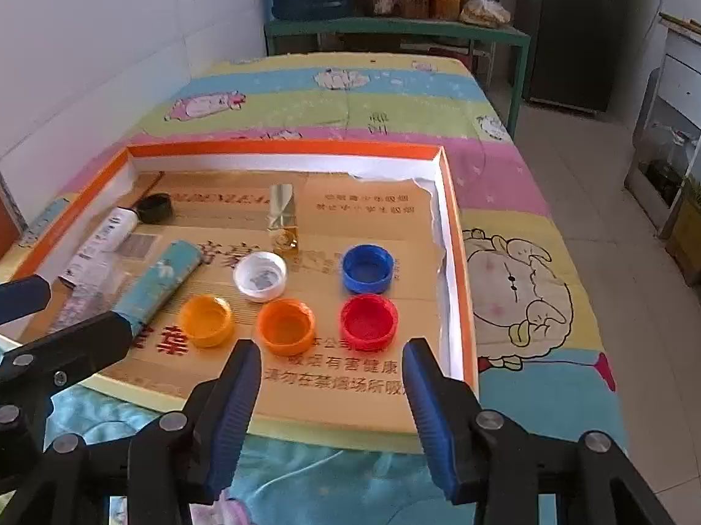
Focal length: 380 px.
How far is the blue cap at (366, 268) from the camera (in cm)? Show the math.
Real size ≈ 3.0 cm
Endpoints: (342, 268), (393, 268)
Size in pixels = 393 - 342 = 51 px
Distance = focal length × real size / size in pixels = 380 × 3.0 / 51 = 22.4 cm
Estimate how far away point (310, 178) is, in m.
0.315
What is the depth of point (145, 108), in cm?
50.1
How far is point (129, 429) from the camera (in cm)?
15.9
